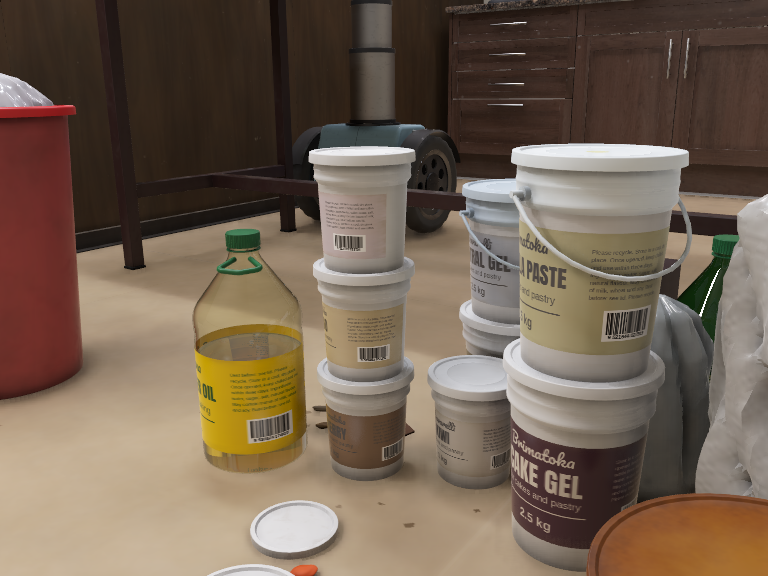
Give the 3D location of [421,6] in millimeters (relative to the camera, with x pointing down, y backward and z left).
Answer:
(-1479, -3672, -197)

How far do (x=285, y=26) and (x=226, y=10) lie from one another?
409 millimetres

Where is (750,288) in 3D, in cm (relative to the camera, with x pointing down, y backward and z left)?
(0.0, -58.4, -30.6)

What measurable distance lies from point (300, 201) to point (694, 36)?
6.308 feet

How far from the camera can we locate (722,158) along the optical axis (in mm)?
3136

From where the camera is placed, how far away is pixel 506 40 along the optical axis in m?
3.58

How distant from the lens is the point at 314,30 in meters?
3.03

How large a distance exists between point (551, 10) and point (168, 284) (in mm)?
2495

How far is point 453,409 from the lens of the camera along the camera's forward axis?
852 mm

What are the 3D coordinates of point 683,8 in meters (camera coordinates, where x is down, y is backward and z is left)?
(-1.238, -3.096, -1.326)

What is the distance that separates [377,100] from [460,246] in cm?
60.2

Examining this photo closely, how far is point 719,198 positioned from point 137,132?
2508 mm

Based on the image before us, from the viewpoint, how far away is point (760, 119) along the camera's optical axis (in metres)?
3.02

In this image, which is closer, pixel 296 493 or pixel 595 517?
pixel 595 517

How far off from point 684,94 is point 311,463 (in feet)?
9.45

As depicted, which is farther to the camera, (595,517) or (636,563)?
(595,517)

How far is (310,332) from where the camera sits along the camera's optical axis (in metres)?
1.46

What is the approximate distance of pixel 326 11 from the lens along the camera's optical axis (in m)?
3.07

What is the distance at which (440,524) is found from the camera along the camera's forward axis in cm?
81.1

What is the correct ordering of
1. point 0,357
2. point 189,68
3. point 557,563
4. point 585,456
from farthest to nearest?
1. point 189,68
2. point 0,357
3. point 557,563
4. point 585,456

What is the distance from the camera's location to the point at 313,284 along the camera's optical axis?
1829mm

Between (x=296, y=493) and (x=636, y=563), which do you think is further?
(x=296, y=493)

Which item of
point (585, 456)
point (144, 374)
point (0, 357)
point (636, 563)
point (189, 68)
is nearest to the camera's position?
point (636, 563)
